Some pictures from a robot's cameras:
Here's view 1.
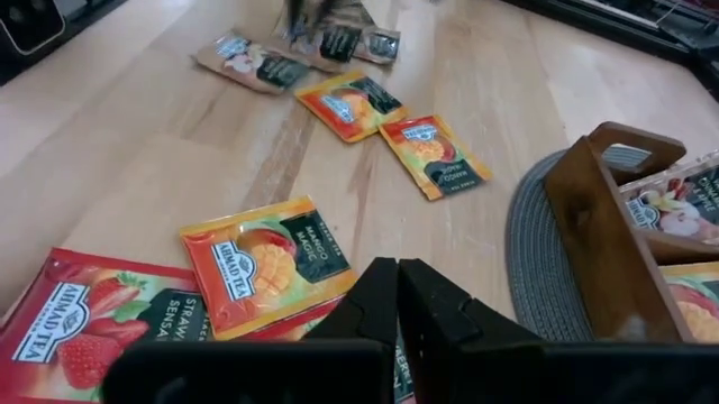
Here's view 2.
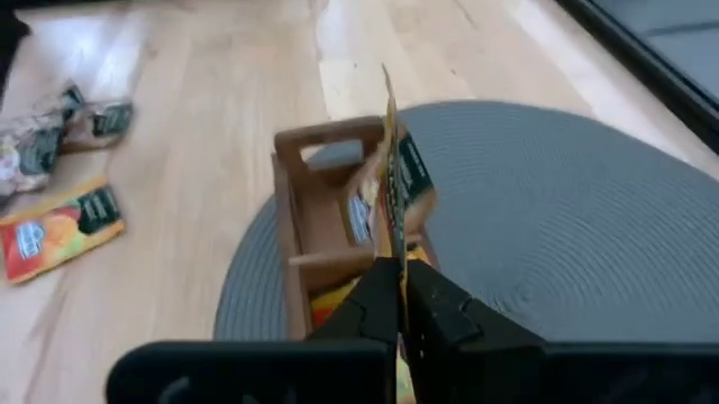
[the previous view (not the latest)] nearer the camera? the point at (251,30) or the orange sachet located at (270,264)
The orange sachet located at (270,264)
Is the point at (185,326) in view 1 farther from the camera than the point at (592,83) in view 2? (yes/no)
No
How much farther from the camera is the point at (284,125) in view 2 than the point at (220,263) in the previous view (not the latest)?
14.8cm
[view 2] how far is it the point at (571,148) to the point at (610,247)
9.2cm
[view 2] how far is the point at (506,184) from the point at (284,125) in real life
19.6cm
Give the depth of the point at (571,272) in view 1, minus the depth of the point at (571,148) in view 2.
-4.8cm
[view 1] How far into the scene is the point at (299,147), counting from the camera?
25.2cm
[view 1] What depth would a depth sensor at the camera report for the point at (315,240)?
20.7cm
